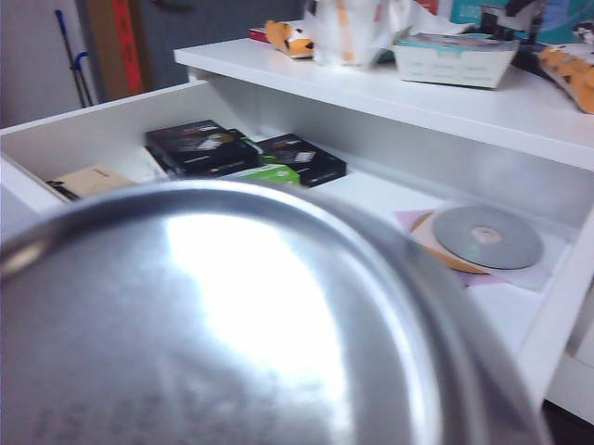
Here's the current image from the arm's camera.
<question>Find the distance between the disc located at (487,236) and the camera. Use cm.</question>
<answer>48.9 centimetres.</answer>
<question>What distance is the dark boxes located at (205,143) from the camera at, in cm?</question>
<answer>54.5 centimetres.</answer>
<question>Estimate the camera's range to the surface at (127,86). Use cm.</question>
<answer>181.0 centimetres.</answer>
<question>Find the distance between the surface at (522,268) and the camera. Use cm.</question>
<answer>44.6 centimetres.</answer>
